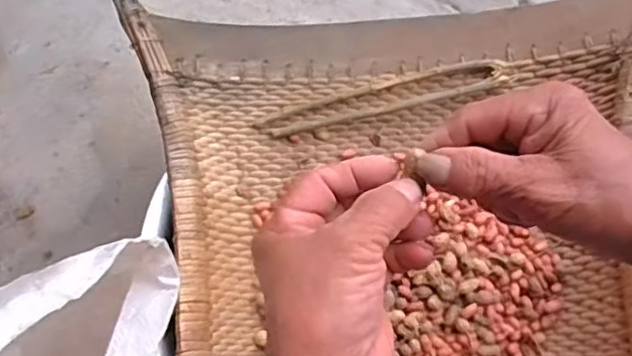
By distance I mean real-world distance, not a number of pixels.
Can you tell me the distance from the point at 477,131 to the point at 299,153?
35.9 cm

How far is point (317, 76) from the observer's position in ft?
2.14

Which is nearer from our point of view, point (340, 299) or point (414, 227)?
point (340, 299)

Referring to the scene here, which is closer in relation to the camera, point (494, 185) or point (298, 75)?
point (494, 185)

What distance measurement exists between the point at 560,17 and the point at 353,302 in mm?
472

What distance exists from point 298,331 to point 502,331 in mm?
386

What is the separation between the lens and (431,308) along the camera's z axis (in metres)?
0.58

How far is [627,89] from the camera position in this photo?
0.56 m

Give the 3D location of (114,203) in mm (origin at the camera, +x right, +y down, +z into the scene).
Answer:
(-244, 30, 758)

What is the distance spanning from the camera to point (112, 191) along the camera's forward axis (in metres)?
0.77

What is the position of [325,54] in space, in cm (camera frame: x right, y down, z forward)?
(1.0, -13.1, 65.8)

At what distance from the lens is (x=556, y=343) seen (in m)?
0.58

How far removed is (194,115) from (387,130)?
0.20 meters

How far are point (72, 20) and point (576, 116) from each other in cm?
76.5

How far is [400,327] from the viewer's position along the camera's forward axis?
1.896 ft

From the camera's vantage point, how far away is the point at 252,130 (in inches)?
25.26

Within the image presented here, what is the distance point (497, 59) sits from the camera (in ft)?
2.08

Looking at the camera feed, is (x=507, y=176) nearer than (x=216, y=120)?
Yes

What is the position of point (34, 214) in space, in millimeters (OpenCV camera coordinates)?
(-342, 44, 764)

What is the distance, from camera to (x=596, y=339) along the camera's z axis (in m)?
0.55

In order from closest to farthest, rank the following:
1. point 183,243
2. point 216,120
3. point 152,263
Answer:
1. point 152,263
2. point 183,243
3. point 216,120

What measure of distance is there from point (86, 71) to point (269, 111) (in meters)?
0.33

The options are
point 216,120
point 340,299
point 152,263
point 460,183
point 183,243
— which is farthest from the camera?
point 216,120
